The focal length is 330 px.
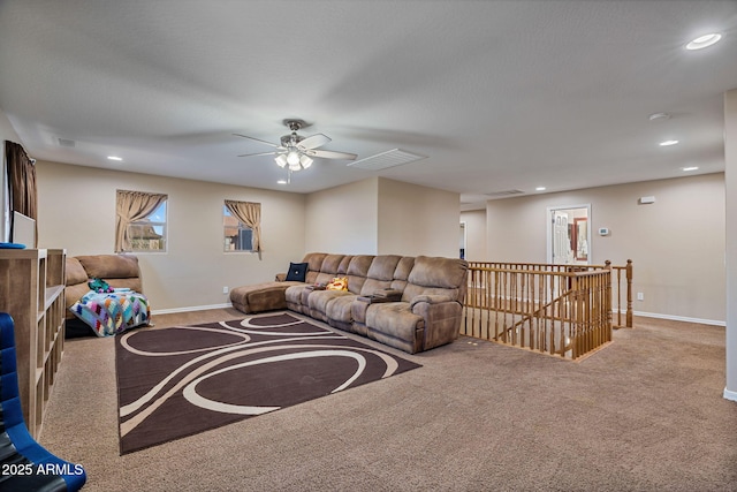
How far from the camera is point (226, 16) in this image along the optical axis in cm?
187

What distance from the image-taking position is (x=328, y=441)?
80.5 inches

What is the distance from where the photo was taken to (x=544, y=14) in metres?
1.83

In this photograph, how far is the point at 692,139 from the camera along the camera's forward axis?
3805mm

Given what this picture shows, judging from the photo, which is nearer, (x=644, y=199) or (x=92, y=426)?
(x=92, y=426)

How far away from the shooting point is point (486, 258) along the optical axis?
920 centimetres

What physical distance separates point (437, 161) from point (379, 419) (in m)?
3.79

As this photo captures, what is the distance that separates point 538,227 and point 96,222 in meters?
8.71

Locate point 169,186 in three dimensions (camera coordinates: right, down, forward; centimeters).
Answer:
(-367, -111, 609)

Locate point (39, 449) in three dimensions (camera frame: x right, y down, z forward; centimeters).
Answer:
(-130, 81, 130)

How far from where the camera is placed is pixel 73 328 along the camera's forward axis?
435 cm

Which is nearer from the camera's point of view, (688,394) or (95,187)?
(688,394)

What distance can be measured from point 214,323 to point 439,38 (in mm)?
4938

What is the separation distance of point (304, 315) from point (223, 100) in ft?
12.2

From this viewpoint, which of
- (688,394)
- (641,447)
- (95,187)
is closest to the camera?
(641,447)

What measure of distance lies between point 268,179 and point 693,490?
6319mm

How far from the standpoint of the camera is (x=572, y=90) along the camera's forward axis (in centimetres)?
270

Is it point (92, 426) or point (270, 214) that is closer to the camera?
point (92, 426)

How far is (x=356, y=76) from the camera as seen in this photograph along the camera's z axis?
2.51 m

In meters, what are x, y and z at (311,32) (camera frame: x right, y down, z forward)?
(-0.35, -1.30, 2.01)

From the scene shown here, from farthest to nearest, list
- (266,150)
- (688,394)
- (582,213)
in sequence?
(582,213)
(266,150)
(688,394)

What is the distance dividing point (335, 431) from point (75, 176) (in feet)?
19.5

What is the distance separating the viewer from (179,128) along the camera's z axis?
3586 millimetres
